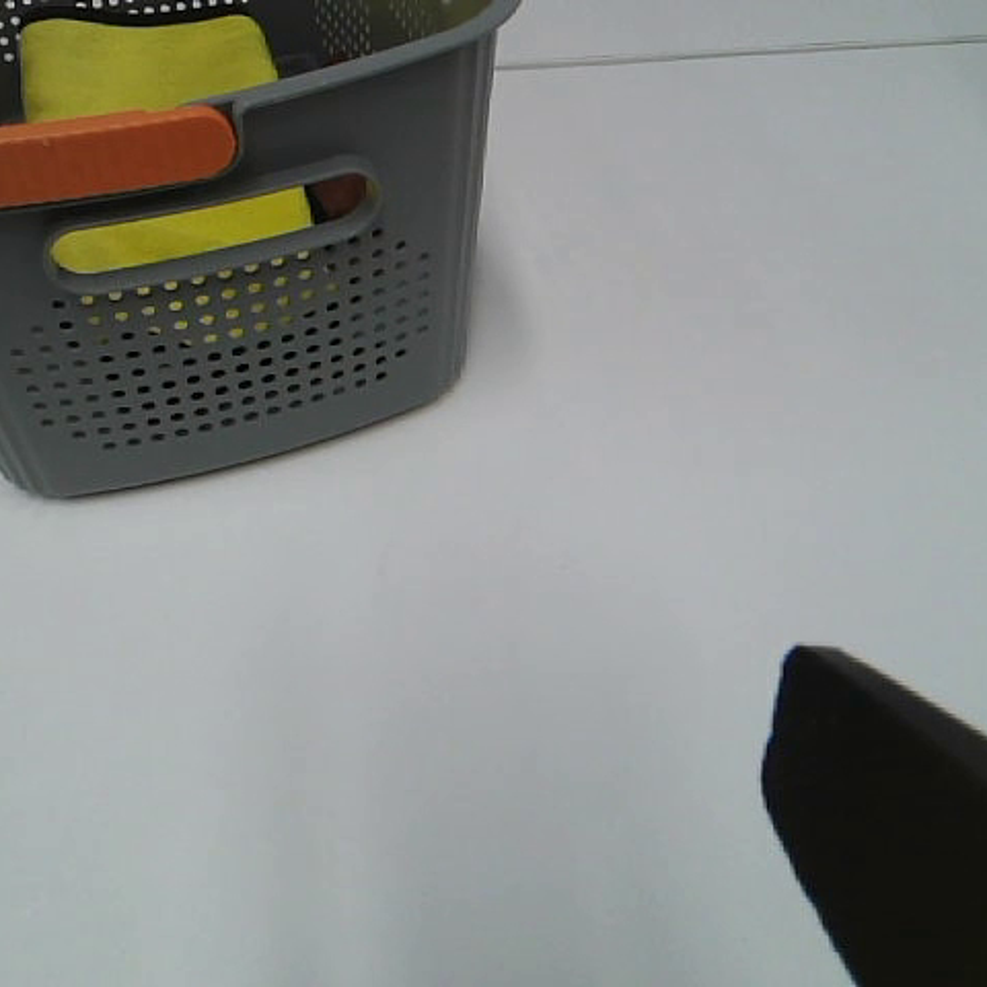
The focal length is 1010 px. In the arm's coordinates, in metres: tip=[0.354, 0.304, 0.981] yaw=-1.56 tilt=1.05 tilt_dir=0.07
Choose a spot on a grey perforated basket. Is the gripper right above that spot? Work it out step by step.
Grey perforated basket: at (231, 350)
Going straight down, the gripper lands: below the image
Offset right in the image: about -0.069 m
Offset up in the image: about 0.238 m
Image right, in the arm's axes = (cos(yaw), sin(yaw)) = (cos(-1.56), sin(-1.56)) = (0.011, -1.000)
Image up, in the arm's axes = (-sin(yaw), cos(yaw)) = (1.000, 0.011)
Move = offset right * image right + offset up * image up = -0.069 * (0.011, -1.000) + 0.238 * (1.000, 0.011) = (0.237, 0.072) m
Goal = tip + move = (0.354, 0.304) + (0.237, 0.072) = (0.591, 0.376) m
Distance to move = sqrt(0.237^2 + 0.072^2) = 0.248 m
Lined up (within 0.02 m)? 0.248 >= 0.02, so no
